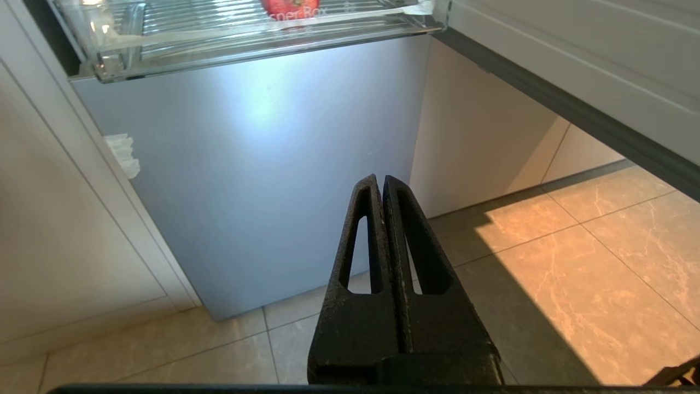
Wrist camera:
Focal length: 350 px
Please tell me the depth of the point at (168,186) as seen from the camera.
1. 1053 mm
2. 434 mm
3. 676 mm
3. 676 mm
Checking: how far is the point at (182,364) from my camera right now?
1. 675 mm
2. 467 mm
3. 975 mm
3. 975 mm
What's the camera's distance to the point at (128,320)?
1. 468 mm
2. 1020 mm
2. 1020 mm
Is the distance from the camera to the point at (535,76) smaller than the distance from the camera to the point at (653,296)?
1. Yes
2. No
1. Yes
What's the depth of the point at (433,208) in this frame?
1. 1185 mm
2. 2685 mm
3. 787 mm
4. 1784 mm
1. 1185 mm
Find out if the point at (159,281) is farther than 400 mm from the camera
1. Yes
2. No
1. Yes
